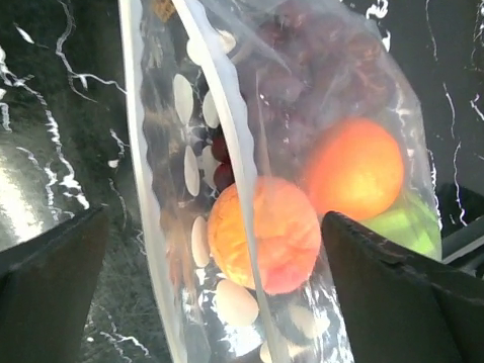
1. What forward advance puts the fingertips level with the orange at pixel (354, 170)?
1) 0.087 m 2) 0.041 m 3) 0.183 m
1)
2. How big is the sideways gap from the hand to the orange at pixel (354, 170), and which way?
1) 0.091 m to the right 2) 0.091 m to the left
1)
